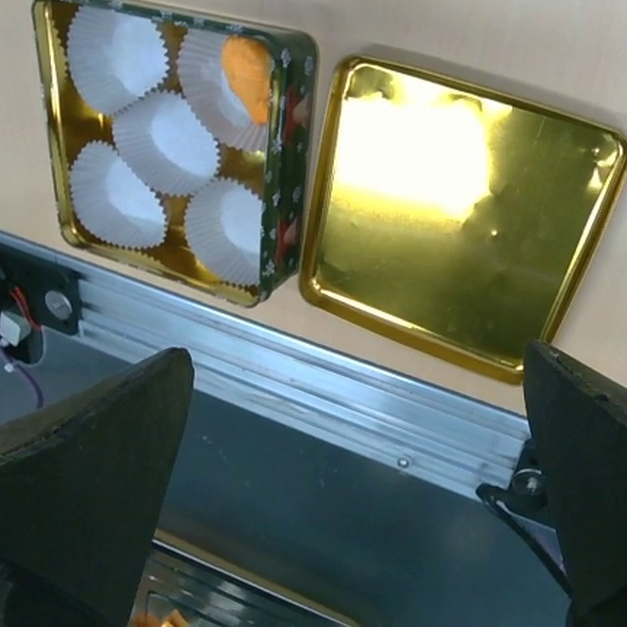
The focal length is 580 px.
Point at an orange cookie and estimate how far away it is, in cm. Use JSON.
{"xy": [246, 60], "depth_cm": 32.3}
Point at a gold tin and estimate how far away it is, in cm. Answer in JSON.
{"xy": [465, 198], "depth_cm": 34.9}
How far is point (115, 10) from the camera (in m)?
0.331
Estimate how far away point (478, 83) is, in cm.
32.0
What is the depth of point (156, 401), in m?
0.124
